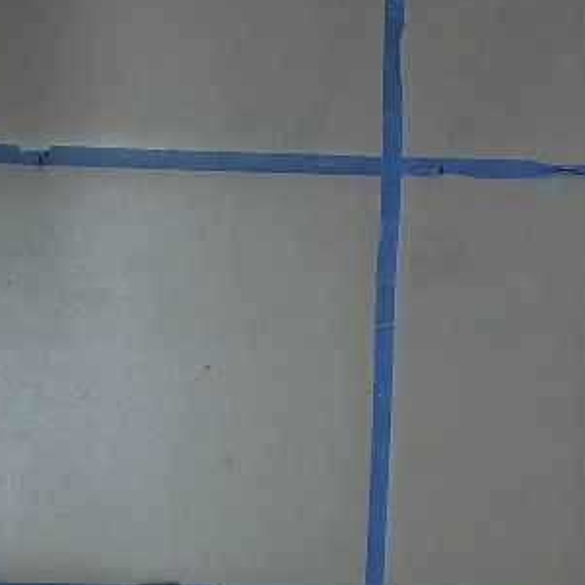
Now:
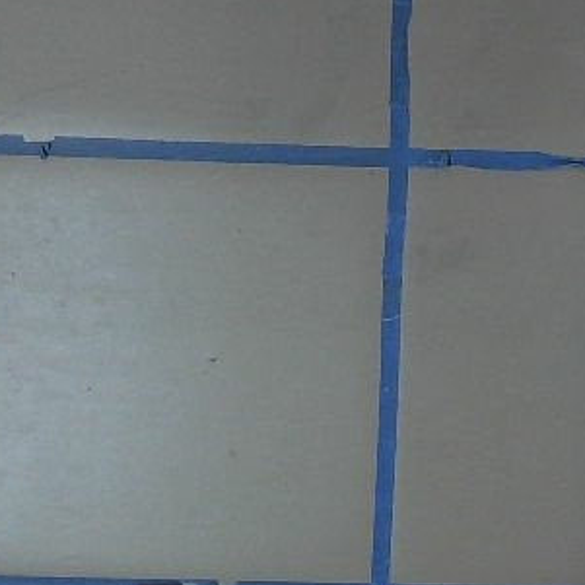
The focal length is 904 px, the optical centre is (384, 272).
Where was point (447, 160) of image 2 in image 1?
[440, 168]
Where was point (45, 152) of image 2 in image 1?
[42, 161]
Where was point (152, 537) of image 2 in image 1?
[148, 543]
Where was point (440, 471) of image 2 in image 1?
[433, 476]
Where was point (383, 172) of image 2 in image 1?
[376, 180]
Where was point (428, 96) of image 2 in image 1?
[420, 105]
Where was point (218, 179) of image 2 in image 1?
[213, 188]
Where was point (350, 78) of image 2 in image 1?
[344, 88]
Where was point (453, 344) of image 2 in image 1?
[446, 351]
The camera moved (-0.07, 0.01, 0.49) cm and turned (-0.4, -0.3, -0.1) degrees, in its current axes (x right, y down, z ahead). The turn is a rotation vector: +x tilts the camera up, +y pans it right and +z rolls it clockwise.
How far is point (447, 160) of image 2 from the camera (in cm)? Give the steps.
Same point in image 1: (440, 168)
Lens distortion: small
Without the rotation = (440, 168) rotated by (0.4, 0.3, 0.1) degrees = (445, 162)
Parallax in x = 445 − 447 = -2 px, too small to triangulate
Estimated depth ≈ 46.6 cm
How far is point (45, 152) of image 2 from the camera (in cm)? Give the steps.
Same point in image 1: (42, 161)
Lens distortion: small
Without the rotation = (42, 161) rotated by (0.4, 0.3, 0.1) degrees = (47, 154)
Parallax in x = 47 − 45 = 2 px, too small to triangulate
Estimated depth ≈ 46.1 cm
